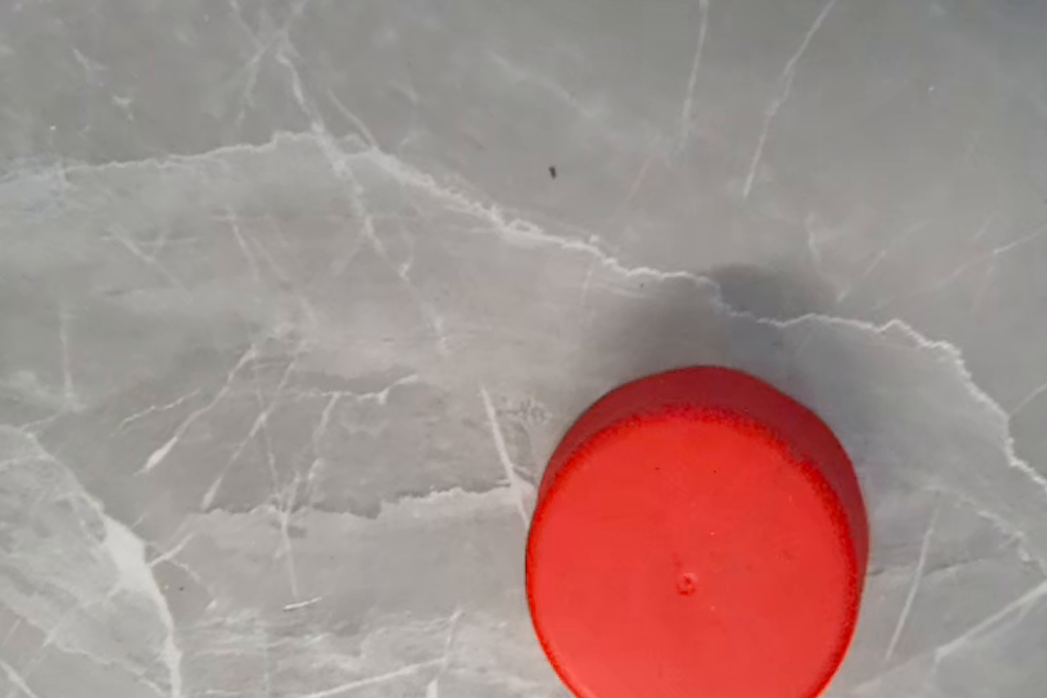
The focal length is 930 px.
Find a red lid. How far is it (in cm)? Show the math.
Location: (694, 557)
Endpoints: (531, 524), (861, 590)
Size in the image = √((861 − 531)² + (590 − 524)²) = 337 px
Real size ≈ 6.4 cm
Distance = focal length × real size ÷ size in the image = 930 × 6.4 ÷ 337 = 17.7 cm
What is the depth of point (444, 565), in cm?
21.8
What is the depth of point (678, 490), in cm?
17.6
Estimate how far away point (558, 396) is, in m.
0.208
